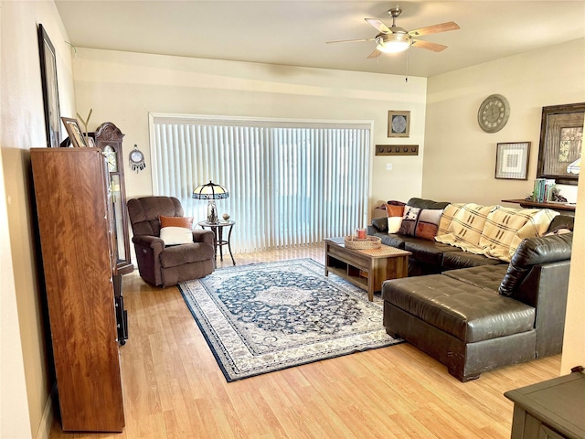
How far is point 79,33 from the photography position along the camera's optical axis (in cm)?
433

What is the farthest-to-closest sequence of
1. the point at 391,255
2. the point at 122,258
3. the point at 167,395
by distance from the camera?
the point at 122,258 > the point at 391,255 > the point at 167,395

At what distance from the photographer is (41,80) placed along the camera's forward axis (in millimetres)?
2684

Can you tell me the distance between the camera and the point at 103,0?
11.3 ft

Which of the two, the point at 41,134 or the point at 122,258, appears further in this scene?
the point at 122,258

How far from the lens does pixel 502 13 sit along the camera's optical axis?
3807mm

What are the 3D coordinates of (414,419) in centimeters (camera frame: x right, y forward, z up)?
(68, 224, -111)

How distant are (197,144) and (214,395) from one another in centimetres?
388

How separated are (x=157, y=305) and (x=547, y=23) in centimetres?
485

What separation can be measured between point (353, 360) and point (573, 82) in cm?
427

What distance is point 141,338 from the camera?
3.23m

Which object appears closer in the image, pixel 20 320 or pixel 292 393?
pixel 20 320

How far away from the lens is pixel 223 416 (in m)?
2.27

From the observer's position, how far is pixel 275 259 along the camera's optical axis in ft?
18.9

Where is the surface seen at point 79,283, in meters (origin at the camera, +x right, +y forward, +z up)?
(-1.09, 2.06, -0.32)

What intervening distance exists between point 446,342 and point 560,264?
94cm

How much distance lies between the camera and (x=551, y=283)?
8.92 ft

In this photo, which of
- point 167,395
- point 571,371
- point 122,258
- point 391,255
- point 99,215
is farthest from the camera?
point 122,258

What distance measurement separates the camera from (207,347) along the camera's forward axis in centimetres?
309

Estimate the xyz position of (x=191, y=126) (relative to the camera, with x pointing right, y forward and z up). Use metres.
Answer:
(-1.39, 5.55, 1.28)

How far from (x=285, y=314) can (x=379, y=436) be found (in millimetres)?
1686

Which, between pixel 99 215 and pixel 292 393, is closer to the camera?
pixel 99 215

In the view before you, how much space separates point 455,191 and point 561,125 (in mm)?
1908
